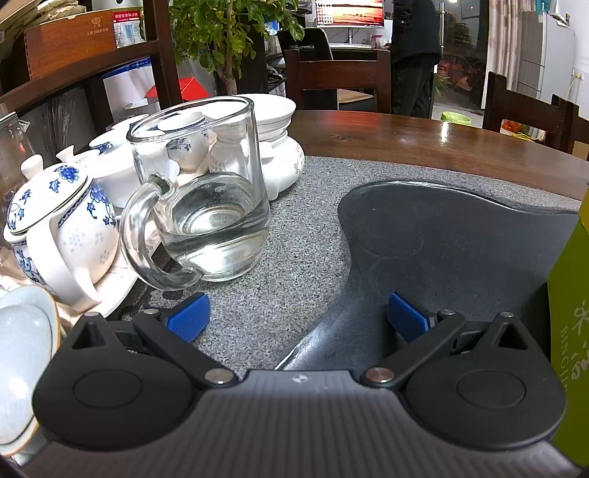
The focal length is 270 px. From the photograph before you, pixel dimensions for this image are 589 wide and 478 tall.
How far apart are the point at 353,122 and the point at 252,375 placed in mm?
408

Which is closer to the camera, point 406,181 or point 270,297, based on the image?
point 270,297

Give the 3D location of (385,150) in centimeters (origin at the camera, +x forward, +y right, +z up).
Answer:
(31.6, 10.5, 9.8)

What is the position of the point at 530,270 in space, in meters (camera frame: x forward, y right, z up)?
(0.160, 0.184, -0.032)

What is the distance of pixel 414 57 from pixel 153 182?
192.3 cm

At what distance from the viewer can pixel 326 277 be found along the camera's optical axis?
17.3cm

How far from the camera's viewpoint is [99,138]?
0.287 metres

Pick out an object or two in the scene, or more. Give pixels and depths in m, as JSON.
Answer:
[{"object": "grey stone tray", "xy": [295, 235], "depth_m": 0.205}]

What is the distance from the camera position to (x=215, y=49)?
936 mm

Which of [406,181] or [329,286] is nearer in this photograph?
[329,286]

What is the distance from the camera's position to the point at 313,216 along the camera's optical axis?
8.76 inches

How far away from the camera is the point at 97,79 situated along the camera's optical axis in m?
0.624

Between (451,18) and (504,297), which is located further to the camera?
(451,18)

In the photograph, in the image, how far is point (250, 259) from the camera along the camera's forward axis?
0.173 metres

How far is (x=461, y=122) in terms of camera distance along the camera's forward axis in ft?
5.908

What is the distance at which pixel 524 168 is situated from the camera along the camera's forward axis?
0.950 ft

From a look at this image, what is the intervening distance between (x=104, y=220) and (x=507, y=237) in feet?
1.051

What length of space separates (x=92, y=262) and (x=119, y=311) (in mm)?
38
